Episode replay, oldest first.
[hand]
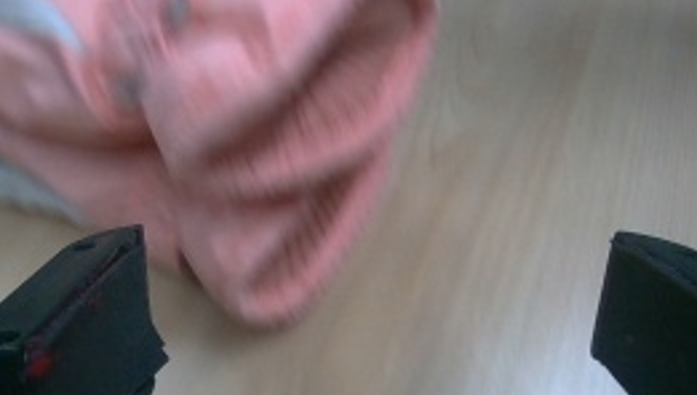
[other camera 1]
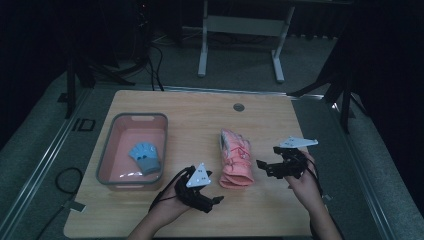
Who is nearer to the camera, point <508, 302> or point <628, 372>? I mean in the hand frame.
point <628, 372>

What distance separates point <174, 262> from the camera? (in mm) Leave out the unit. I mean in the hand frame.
188

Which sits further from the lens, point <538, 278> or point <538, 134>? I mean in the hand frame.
point <538, 134>

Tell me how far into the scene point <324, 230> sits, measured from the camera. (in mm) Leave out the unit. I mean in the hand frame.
187

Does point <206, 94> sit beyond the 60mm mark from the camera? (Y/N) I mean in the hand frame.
Y

